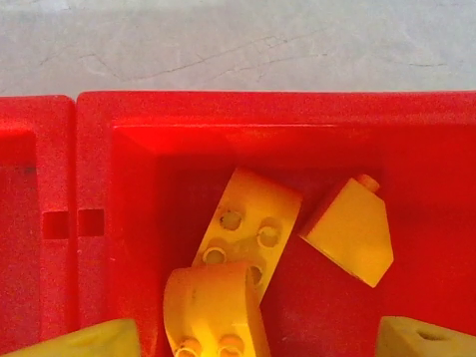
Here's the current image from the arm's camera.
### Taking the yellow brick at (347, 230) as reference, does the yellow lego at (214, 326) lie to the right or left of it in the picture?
left

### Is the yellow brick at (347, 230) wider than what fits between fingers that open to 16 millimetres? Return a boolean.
true

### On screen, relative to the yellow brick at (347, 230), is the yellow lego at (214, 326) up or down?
down

